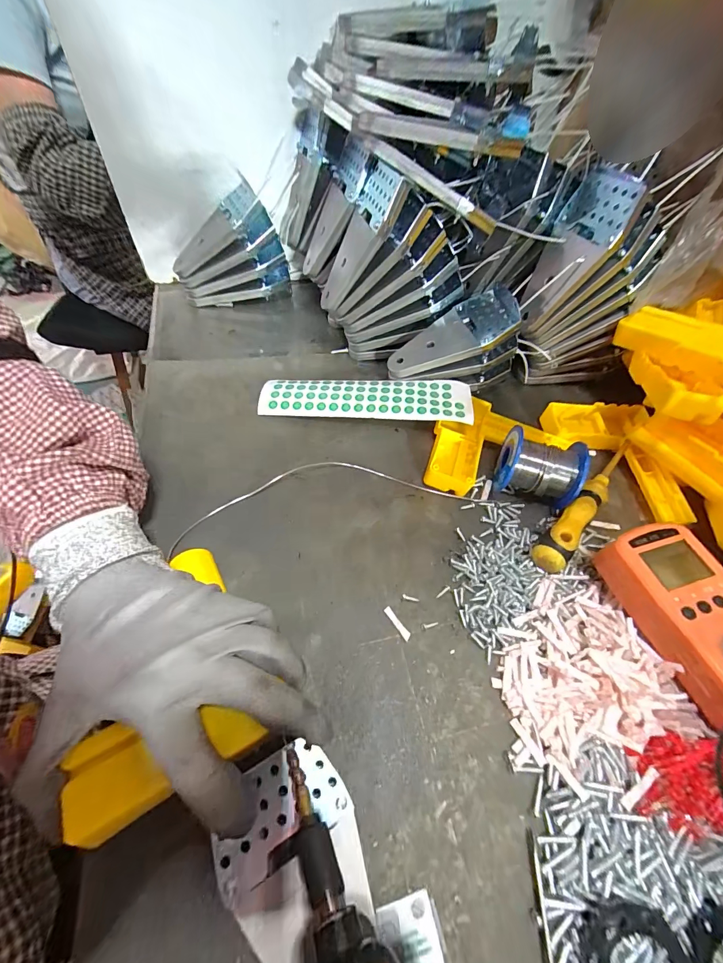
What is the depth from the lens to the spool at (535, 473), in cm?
34.8
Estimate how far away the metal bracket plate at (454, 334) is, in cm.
40.8
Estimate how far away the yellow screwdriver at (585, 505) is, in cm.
34.1
